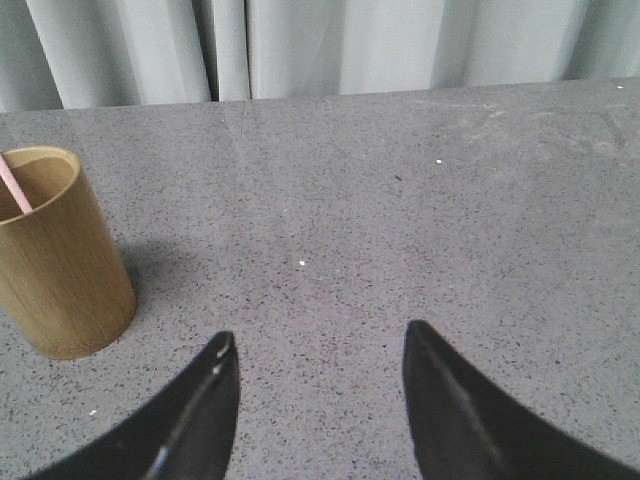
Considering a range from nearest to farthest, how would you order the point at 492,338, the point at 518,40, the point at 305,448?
the point at 305,448
the point at 492,338
the point at 518,40

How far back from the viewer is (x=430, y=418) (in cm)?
9.2

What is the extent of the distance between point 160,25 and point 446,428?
590 millimetres

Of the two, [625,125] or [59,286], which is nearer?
[59,286]

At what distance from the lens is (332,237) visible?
1.443ft

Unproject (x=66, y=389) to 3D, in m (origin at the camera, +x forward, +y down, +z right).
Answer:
(0.333, 0.108, -0.168)

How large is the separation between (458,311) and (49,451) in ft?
0.947

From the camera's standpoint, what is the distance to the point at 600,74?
2.229ft

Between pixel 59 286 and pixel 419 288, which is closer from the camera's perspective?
pixel 59 286

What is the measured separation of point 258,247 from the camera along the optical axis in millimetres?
432

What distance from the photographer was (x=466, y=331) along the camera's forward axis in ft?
1.182

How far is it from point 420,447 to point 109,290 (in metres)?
0.289

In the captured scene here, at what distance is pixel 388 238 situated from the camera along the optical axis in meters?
0.437

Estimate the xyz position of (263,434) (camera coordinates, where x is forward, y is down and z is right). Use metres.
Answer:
(0.307, 0.128, -0.033)

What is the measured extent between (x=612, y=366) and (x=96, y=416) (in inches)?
13.47

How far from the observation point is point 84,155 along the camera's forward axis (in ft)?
1.798

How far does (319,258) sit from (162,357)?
5.79 inches

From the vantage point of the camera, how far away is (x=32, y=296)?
0.987ft

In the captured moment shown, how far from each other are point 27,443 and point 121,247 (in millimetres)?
174

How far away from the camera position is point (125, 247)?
436 mm

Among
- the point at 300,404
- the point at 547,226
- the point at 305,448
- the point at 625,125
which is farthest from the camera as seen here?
the point at 625,125

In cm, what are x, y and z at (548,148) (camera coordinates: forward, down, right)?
(53.5, -8.6, 25.0)

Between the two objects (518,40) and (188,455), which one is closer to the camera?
(188,455)
